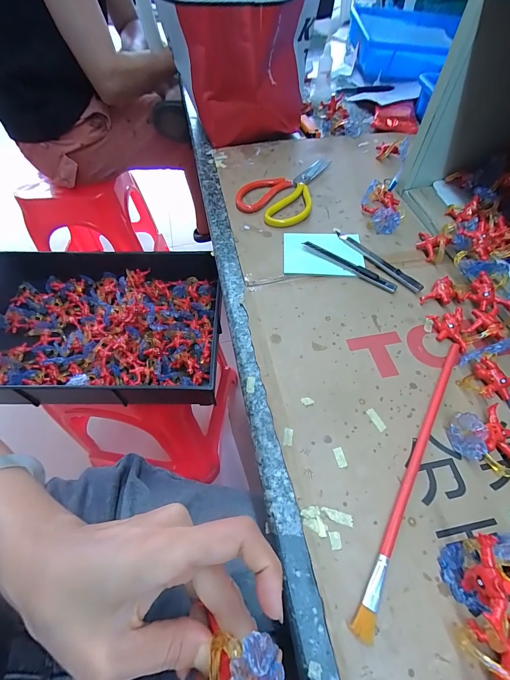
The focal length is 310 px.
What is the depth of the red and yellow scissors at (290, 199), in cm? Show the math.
Edges: (235, 196), (329, 165)
Physical size across the line of sight ≈ 15.1 cm
Apparent size = sqrt((329 - 235)^2 + (196 - 165)^2) = 99 px
Distance from the camera = focal length * physical size / apparent size = 310 * 15.1 / 99 = 47.3 cm
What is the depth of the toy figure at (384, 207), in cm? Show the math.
Edges: (385, 181), (384, 235)
Physical size across the line of sight ≈ 7.4 cm
Apparent size = sqrt((385 - 384)^2 + (235 - 181)^2) = 54 px
Distance from the camera = focal length * physical size / apparent size = 310 * 7.4 / 54 = 42.5 cm
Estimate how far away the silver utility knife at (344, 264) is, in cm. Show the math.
Edges: (303, 242), (396, 290)
Physical size across the line of sight ≈ 12.7 cm
Apparent size = sqrt((396 - 303)^2 + (290 - 242)^2) = 105 px
Distance from the camera = focal length * physical size / apparent size = 310 * 12.7 / 105 = 37.5 cm
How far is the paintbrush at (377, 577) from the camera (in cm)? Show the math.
Edges: (451, 344), (362, 641)
Physical size across the line of sight ≈ 25.7 cm
Apparent size = sqrt((451 - 362)^2 + (641 - 344)^2) = 310 px
Distance from the camera = focal length * physical size / apparent size = 310 * 25.7 / 310 = 25.7 cm
